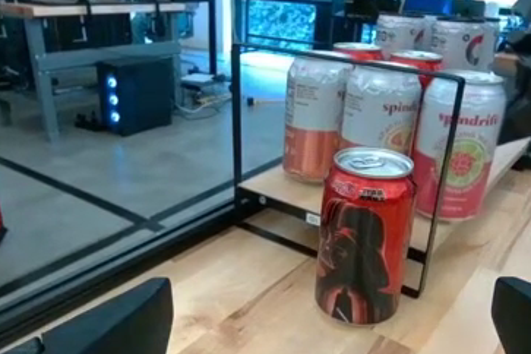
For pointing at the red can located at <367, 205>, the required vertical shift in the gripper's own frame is down.
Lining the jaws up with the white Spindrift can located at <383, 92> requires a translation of 0.065 metres right and 0.017 metres up.
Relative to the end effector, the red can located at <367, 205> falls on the right.
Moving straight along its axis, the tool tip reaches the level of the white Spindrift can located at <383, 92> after 0.299 metres.
